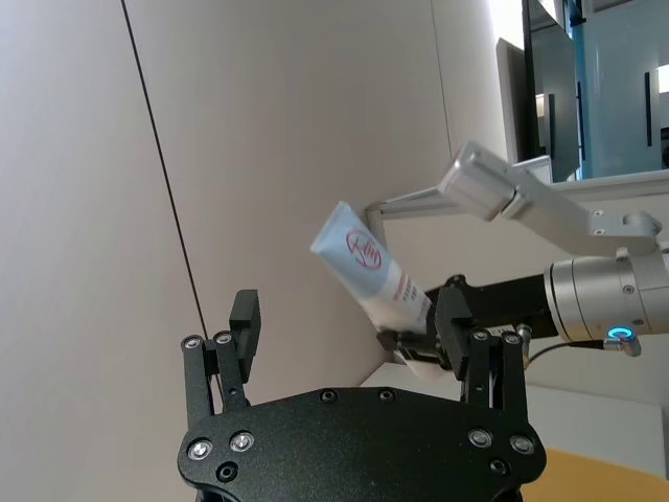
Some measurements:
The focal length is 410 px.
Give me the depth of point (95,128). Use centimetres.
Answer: ~36.7 cm
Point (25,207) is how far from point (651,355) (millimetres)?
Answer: ~800 mm
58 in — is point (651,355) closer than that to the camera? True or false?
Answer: True
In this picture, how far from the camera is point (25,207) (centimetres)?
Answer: ~33.0 cm
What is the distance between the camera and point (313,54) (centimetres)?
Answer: ~60.5 cm
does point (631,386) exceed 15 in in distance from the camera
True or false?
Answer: True
